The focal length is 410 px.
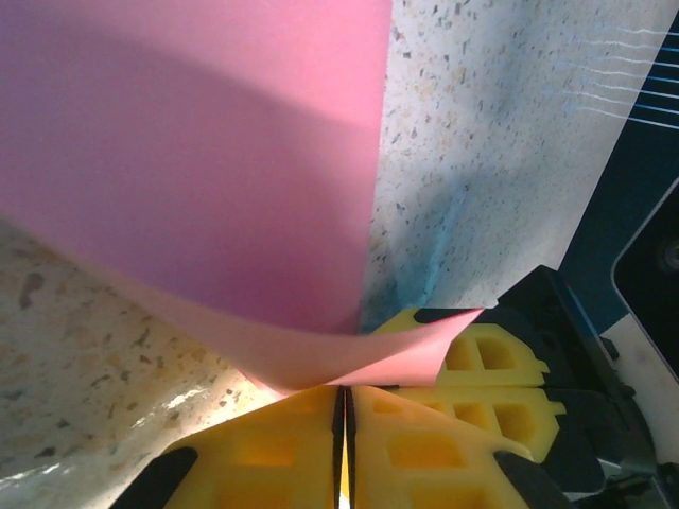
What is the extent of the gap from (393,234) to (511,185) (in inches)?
4.60

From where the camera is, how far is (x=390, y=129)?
0.105 metres

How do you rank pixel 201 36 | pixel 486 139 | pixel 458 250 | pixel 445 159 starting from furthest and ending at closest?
pixel 458 250 > pixel 486 139 > pixel 445 159 > pixel 201 36

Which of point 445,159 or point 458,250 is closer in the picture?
point 445,159

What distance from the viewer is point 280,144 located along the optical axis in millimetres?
76

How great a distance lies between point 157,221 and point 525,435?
100 mm

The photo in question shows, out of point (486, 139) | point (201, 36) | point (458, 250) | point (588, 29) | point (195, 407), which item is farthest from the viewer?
point (588, 29)

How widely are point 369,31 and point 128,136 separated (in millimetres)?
53

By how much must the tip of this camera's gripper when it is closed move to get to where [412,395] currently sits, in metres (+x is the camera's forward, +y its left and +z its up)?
(0.014, -0.018, -0.002)

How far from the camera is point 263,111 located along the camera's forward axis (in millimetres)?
70

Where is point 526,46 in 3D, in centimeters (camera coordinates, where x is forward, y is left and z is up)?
(15.4, -7.0, 7.8)

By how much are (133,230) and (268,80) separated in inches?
1.29

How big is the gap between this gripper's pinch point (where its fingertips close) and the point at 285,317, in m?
0.024

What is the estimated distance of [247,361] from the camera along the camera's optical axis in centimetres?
9.2

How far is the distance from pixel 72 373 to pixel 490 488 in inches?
2.48

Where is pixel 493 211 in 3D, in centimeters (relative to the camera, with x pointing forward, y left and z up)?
(20.8, -7.8, 2.1)

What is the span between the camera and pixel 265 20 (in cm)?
6.4

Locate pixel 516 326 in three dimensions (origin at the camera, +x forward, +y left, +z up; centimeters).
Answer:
(12.9, -5.5, -2.3)

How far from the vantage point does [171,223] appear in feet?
0.213

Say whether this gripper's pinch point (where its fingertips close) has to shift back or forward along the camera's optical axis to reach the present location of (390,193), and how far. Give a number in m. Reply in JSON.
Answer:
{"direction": "forward", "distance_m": 0.024}

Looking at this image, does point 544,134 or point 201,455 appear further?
point 544,134

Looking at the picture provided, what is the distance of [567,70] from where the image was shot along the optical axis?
0.210 m

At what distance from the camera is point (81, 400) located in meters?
0.065

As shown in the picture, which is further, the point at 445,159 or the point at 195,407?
the point at 445,159

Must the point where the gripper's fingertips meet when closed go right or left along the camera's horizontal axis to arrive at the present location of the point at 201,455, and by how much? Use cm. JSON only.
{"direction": "left", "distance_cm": 2.2}

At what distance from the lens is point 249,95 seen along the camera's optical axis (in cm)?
6.7

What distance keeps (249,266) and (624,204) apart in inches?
25.81
